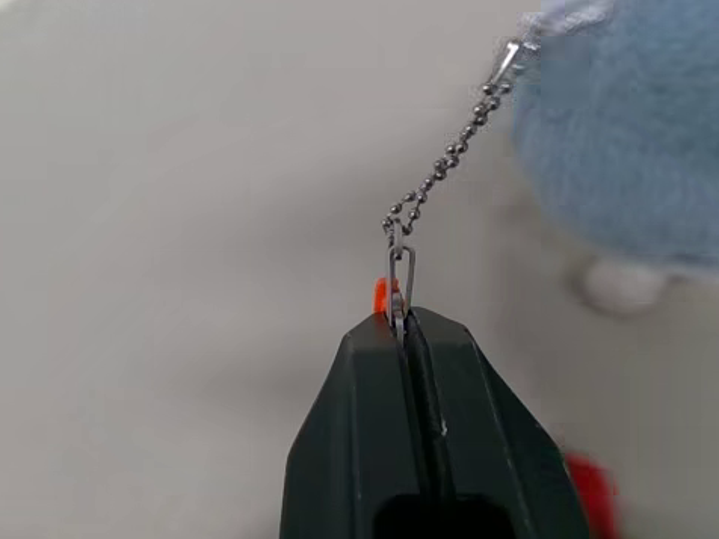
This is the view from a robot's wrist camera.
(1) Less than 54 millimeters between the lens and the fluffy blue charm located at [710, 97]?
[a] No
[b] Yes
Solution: a
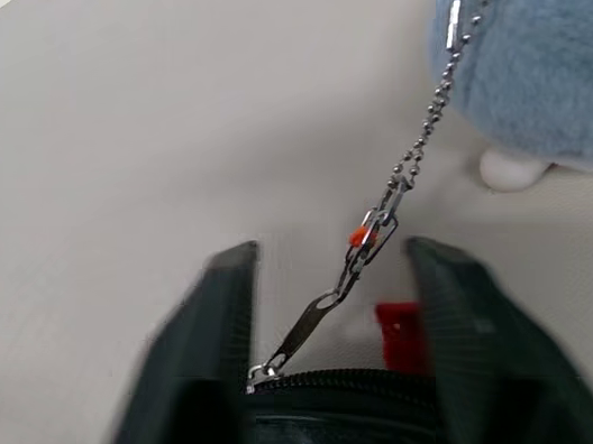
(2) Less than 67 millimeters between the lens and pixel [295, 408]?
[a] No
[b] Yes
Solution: a
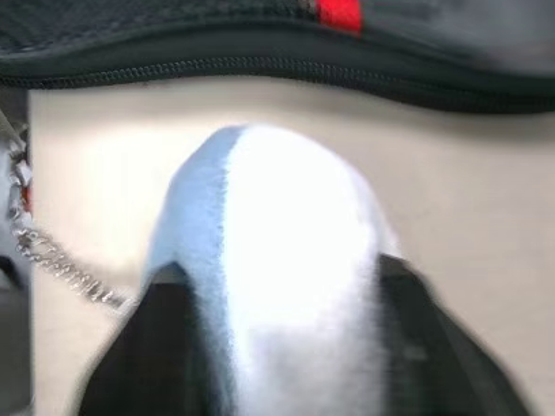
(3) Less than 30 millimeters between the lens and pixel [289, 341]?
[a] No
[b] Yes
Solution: a
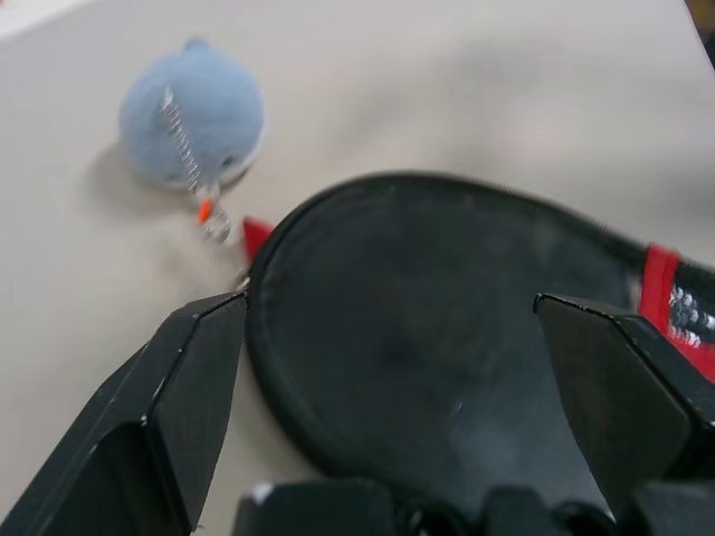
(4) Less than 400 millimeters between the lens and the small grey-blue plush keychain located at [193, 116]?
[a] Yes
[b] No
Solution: a
